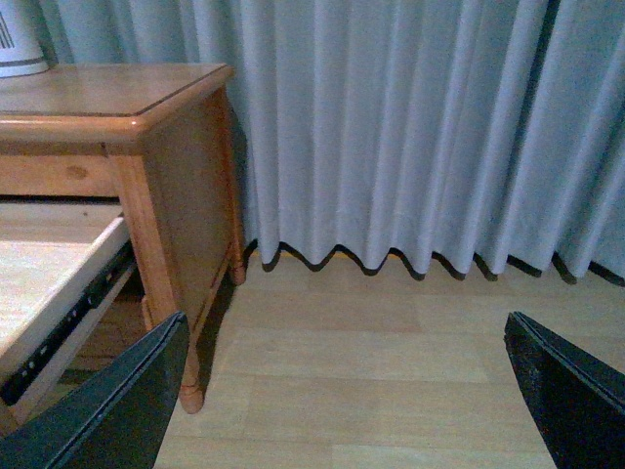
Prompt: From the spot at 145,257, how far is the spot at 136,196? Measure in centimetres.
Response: 8.3

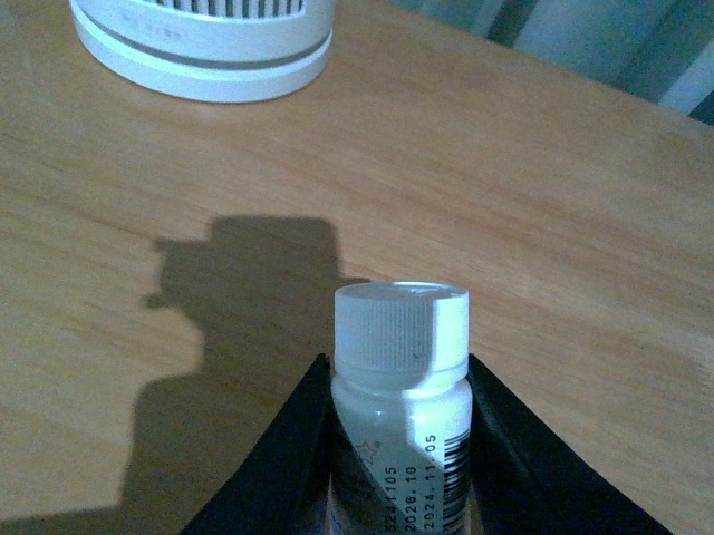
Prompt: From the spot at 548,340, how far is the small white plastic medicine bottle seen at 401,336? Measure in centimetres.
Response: 13.0

